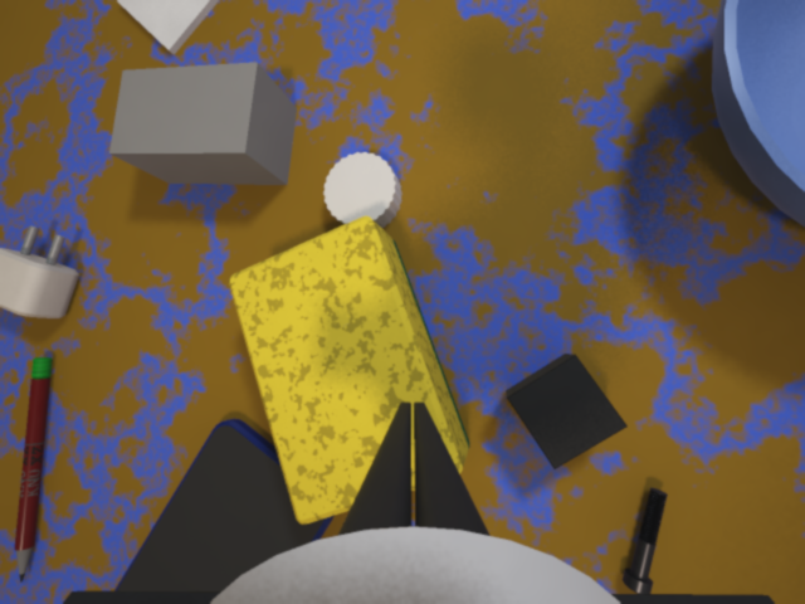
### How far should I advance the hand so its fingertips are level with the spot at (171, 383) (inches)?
Roughly 3.2in ahead of the tips.

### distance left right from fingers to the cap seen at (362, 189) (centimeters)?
Around 2.2cm to the left.

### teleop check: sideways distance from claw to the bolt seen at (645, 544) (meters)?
From here, 0.084m to the right.

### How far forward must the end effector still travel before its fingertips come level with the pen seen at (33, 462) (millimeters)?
71mm more.

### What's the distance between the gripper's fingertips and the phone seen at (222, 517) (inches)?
The gap is 5.0in.

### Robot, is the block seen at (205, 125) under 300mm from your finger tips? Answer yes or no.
yes

